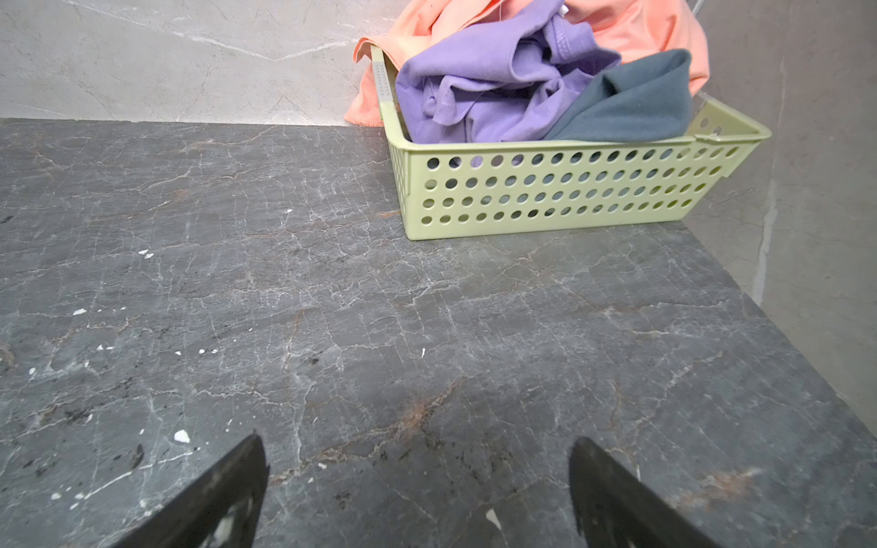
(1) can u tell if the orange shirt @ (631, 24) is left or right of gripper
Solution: right
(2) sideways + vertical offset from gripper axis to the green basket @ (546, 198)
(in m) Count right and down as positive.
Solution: [+0.106, -0.026]
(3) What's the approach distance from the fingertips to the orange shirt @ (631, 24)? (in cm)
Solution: 23.0
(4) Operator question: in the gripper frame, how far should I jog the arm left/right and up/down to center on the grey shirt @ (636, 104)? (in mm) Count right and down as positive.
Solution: [+150, -90]
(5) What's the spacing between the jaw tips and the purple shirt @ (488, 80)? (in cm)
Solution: 22.0
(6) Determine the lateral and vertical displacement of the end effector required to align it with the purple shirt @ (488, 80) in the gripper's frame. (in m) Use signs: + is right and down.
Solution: [+0.051, -0.104]
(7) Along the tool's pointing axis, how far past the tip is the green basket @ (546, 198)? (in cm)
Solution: 18.6
